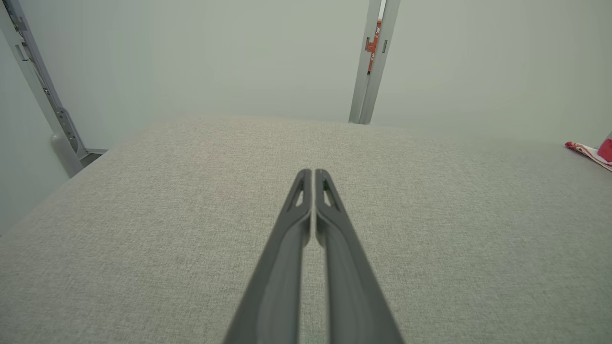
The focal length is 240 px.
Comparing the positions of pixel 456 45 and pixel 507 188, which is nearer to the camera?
pixel 507 188

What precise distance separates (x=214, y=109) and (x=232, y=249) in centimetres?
64.7

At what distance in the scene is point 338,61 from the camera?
0.685 m

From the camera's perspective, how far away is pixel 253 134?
15.35 inches

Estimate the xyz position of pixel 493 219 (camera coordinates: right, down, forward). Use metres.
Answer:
(0.211, 0.061, 0.255)

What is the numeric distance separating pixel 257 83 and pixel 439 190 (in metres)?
0.602

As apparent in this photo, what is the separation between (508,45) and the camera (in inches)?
25.55

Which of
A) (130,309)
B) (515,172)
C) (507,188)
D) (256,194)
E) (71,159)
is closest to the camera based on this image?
(130,309)

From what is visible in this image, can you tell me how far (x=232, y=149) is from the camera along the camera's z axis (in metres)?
0.341

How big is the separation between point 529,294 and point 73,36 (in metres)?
1.079

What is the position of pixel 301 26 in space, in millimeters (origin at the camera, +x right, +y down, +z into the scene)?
(-10, -382, 634)

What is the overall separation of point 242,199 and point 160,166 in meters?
0.134

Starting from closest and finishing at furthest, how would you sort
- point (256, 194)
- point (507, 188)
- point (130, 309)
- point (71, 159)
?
1. point (130, 309)
2. point (256, 194)
3. point (507, 188)
4. point (71, 159)

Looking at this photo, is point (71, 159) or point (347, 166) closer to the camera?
point (347, 166)

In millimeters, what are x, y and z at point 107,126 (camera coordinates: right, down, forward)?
(-683, -132, 785)

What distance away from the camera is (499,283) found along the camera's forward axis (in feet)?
0.643

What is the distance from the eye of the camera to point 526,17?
0.608m

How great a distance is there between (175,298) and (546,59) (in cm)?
105.5

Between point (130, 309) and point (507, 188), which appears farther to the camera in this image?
point (507, 188)

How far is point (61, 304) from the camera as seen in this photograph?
0.164 meters

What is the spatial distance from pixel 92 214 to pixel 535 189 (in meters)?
0.546

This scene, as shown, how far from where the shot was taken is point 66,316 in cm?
15.8

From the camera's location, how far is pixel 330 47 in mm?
664
